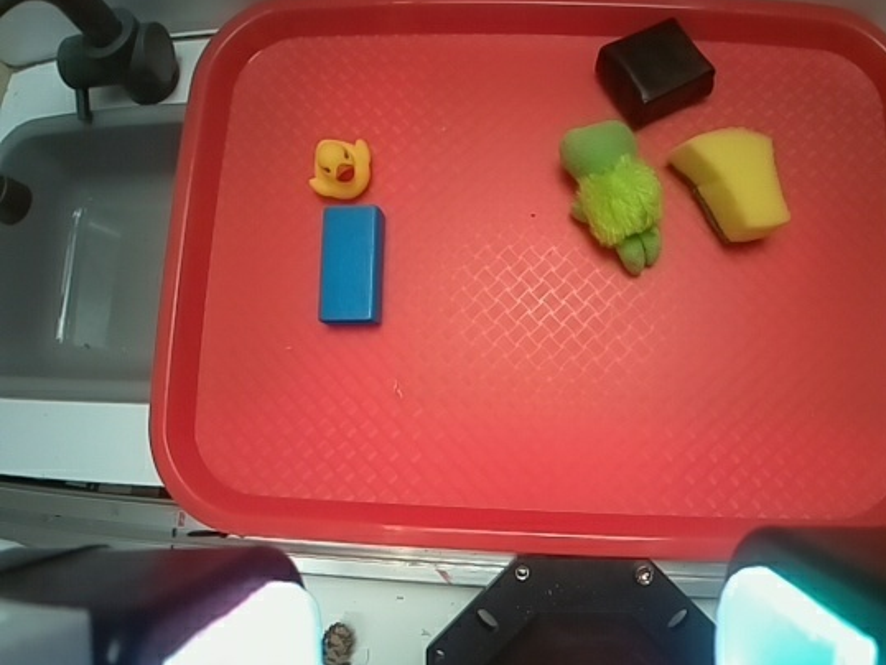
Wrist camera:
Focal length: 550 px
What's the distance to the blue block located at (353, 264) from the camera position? 281 mm
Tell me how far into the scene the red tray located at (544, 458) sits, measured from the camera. 284 mm
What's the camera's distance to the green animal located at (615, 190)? 262 mm
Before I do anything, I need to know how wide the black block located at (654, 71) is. 53 mm
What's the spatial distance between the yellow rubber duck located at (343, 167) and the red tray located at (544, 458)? 185 mm
